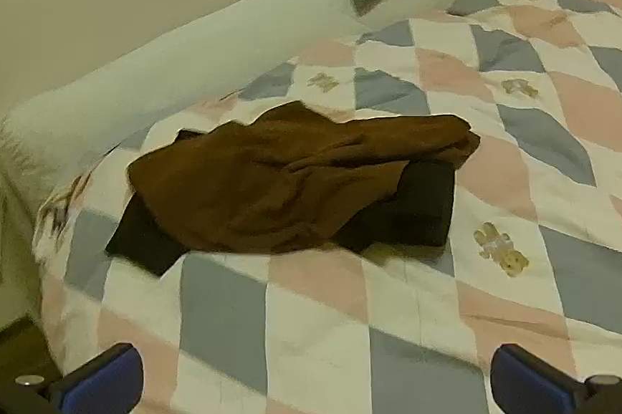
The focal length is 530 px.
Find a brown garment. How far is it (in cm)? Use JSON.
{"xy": [274, 184], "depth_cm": 64.9}
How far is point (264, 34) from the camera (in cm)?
107.9
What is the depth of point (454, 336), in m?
0.567
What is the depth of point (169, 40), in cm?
106.0
